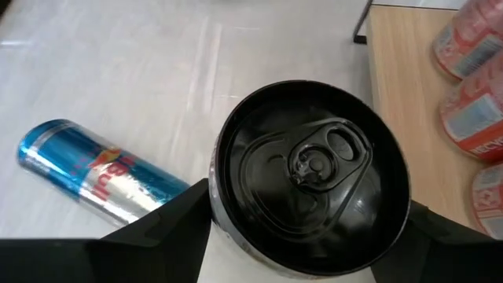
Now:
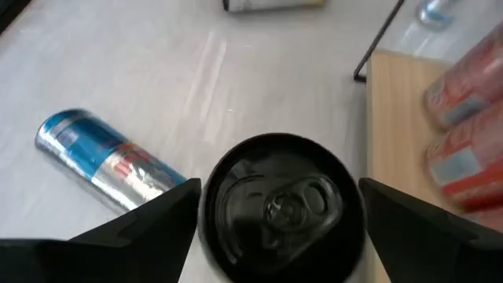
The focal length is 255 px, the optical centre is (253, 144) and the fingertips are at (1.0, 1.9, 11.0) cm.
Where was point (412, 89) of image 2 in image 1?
[417, 42]
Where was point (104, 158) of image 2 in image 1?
[91, 167]
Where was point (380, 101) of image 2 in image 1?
[383, 59]
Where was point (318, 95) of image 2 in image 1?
[317, 63]
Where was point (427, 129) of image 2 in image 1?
[438, 83]
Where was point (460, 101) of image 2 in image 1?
[473, 45]
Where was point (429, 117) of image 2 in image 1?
[440, 69]
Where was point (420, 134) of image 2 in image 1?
[431, 91]
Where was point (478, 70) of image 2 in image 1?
[490, 7]
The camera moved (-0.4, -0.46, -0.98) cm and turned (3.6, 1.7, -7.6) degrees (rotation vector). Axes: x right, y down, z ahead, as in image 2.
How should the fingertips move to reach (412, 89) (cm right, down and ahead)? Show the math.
Same point in image 1: (417, 42)
Lens distortion: small
With the camera's turn undone = (417, 42) rotated by (-3.6, -1.7, 7.6) degrees = (414, 83)
Shift in y = 83 - 89 = -6 px, too small to triangulate
Depth by eye: about 25.8 cm
Right of the camera = (x - centre x) * depth / focal length = (412 - 253) * 25.8 / 255 = 16.1 cm
Down from the camera = (y - centre y) * depth / focal length = (89 - 144) * 25.8 / 255 = -5.6 cm
Offset = (right, down, depth) - fingertips = (16.1, -5.6, 25.8) - (1.0, 1.9, 11.0) = (15.1, -7.5, 14.8) cm
Between the fingers? no
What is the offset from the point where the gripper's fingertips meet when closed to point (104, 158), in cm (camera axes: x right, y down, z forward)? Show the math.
Same point in image 1: (91, 167)
Lens distortion: too large to triangulate
Depth by eye: about 19.7 cm
Right of the camera = (x - centre x) * depth / focal length = (104 - 253) * 19.7 / 255 = -11.5 cm
Down from the camera = (y - centre y) * depth / focal length = (158 - 144) * 19.7 / 255 = 1.1 cm
Offset = (right, down, depth) - fingertips = (-11.5, 1.1, 19.7) - (1.0, 1.9, 11.0) = (-12.5, -0.8, 8.7) cm
Between the fingers? no
